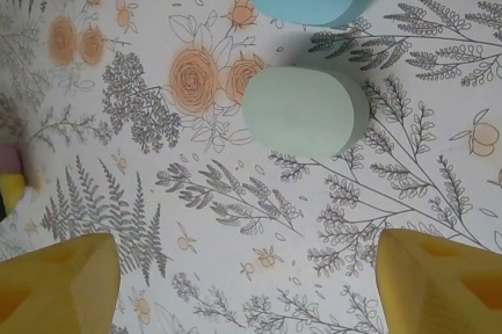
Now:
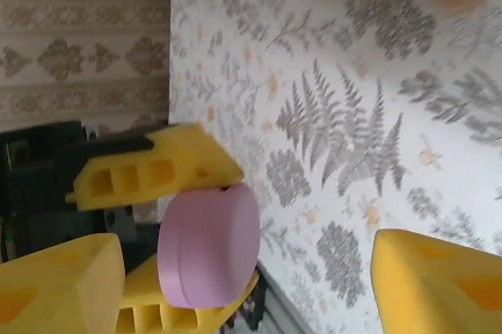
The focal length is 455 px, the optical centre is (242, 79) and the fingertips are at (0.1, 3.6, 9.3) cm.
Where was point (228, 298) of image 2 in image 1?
out of view
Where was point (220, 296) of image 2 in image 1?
out of view
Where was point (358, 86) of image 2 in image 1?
[120, 180]
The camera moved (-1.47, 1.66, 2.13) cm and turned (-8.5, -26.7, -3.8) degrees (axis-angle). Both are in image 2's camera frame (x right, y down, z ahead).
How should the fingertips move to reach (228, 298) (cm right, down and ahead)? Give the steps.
Match in image 1: out of view, so can't triangulate
Estimated depth ~ 15.8 cm
Right of the camera = (x - centre x) * depth / focal length = (228 - 242) * 15.8 / 455 = -0.5 cm
Down from the camera = (y - centre y) * depth / focal length = (298 - 79) * 15.8 / 455 = 7.6 cm
From the fingertips = (right, down, depth) - fingertips = (-0.5, 7.6, 15.8) - (0.1, 3.6, 9.3) = (-0.6, 4.0, 6.5) cm
Is that point where the fingertips would close? no
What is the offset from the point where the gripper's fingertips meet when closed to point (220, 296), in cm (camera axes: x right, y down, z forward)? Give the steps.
Match in image 1: out of view, so can't triangulate
Estimated depth ~ 15.7 cm
Right of the camera = (x - centre x) * depth / focal length = (220 - 242) * 15.7 / 455 = -0.8 cm
Down from the camera = (y - centre y) * depth / focal length = (296 - 79) * 15.7 / 455 = 7.5 cm
From the fingertips = (right, down, depth) - fingertips = (-0.8, 7.5, 15.7) - (0.1, 3.6, 9.3) = (-0.9, 3.9, 6.4) cm
Is that point where the fingertips would close? no
